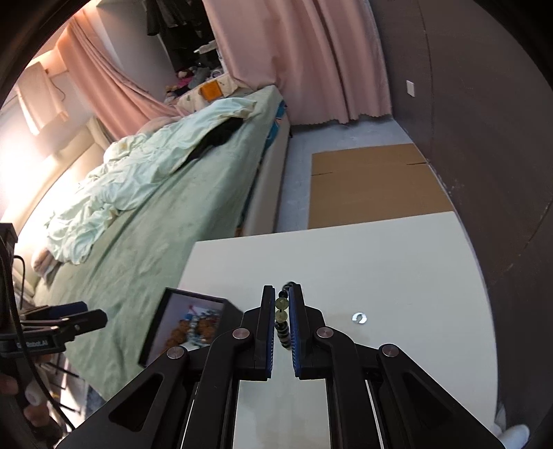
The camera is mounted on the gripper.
- distance from camera to point (257, 156), in cm?
- Looks like 74.3 cm.
- From the camera's point of view, which is nearer: point (440, 313) or point (283, 89)?
- Point (440, 313) is closer to the camera.
- I want to know how far point (305, 149) is from the camera. Answer in cm.
- The camera is 133.9 cm from point (305, 149).
- What's the range from the camera to point (320, 261), in cm?
- It's about 26.9 cm away.
